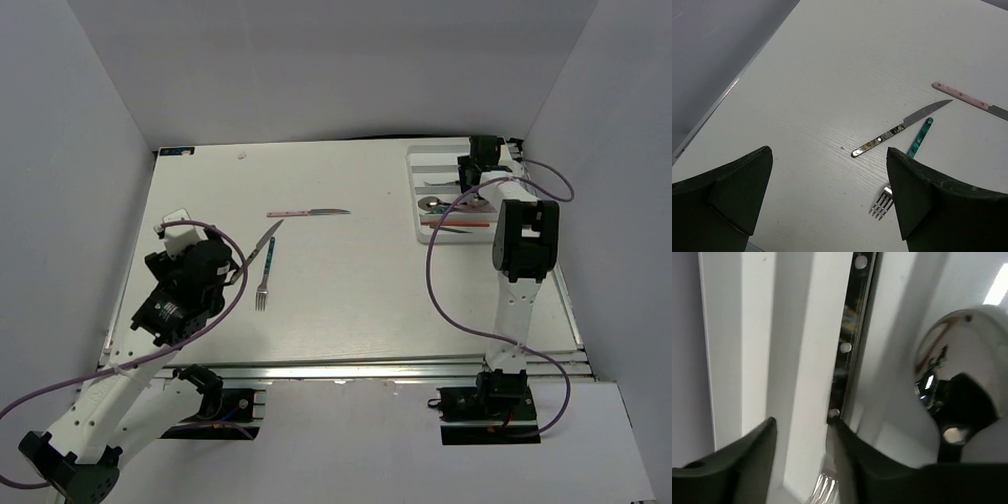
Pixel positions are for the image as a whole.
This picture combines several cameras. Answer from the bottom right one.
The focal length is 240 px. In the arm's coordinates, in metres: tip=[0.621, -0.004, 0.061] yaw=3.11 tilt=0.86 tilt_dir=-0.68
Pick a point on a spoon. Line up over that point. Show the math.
Spoon: at (960, 348)
Spot straight below the gripper: (827, 412)
Offset right in the picture ≈ 0.072 m
Offset up in the picture ≈ 0.056 m
Picture right, in the arm's axes = (cos(yaw), sin(yaw)) = (cos(3.11), sin(3.11)) = (-1.000, 0.032)
Picture up, in the arm's axes = (-sin(yaw), cos(yaw)) = (-0.032, -1.000)
Move = offset right × picture right + offset up × picture up = 0.072 × (-1.000, 0.032) + 0.056 × (-0.032, -1.000) = (-0.074, -0.054) m
Goal = tip + move = (0.621, -0.004) + (-0.074, -0.054) = (0.547, -0.058) m
Length of the move = √((-0.074)² + (-0.054)²) = 0.092 m
Lined up before the move (within 0.02 m)? 0.092 ≥ 0.02, so no
